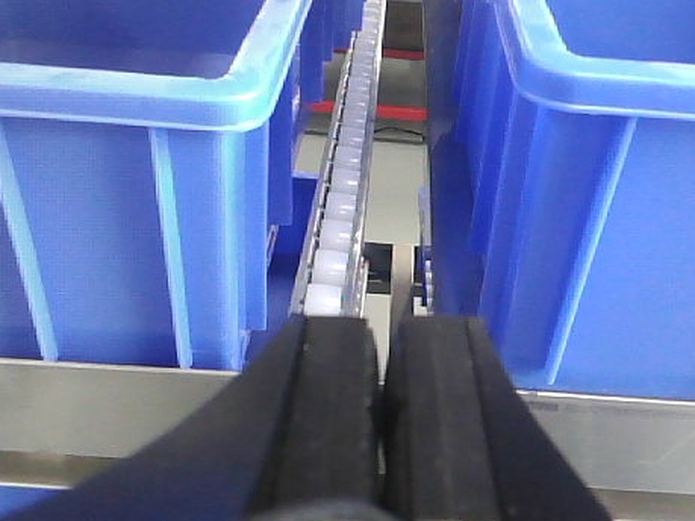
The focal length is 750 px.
From the camera's viewpoint, the farther of the surface at column 102, row 246 and the white roller track at column 342, row 179 is the white roller track at column 342, row 179.
From the camera's viewpoint, the farther of the surface at column 442, row 461 and the surface at column 138, row 433 is the surface at column 138, row 433.
From the camera's viewpoint, the farther of the surface at column 601, row 368 and the surface at column 442, row 85 is the surface at column 442, row 85.
From the camera's viewpoint, the farther of the surface at column 654, row 117 and the surface at column 84, row 237 is the surface at column 84, row 237.
A straight line from the white roller track at column 342, row 179 to the surface at column 84, row 237 would be 26.4 cm long.
Between the surface at column 138, row 433 and the surface at column 102, row 246, the distance is 11.2 cm.
The surface at column 442, row 461 and the surface at column 654, row 117 sit about 22.2 cm from each other.
